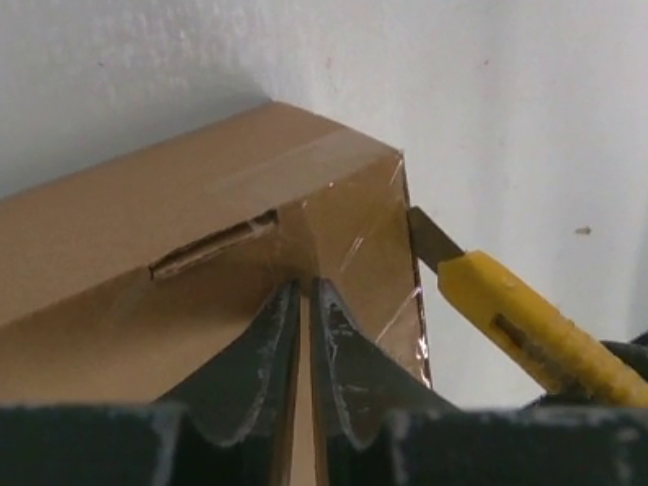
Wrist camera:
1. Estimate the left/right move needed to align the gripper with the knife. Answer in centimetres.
I'd say 5.1 centimetres to the right.
